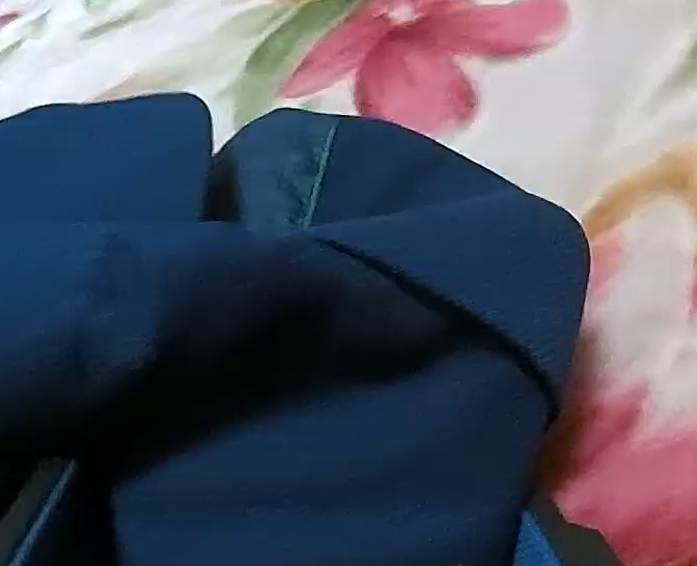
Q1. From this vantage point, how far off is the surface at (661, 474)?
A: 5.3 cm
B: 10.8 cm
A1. B: 10.8 cm

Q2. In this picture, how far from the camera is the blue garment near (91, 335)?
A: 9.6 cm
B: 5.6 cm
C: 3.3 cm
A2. A: 9.6 cm

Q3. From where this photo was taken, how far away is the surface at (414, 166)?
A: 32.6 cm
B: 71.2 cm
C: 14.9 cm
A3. C: 14.9 cm

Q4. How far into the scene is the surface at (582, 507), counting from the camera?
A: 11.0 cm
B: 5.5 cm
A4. A: 11.0 cm

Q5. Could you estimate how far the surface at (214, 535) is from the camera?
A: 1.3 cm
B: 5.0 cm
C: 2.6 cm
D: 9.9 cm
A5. D: 9.9 cm

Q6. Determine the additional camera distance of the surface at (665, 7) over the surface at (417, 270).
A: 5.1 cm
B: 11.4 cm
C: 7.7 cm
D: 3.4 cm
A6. C: 7.7 cm

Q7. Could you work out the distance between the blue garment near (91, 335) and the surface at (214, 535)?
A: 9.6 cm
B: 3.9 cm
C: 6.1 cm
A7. B: 3.9 cm

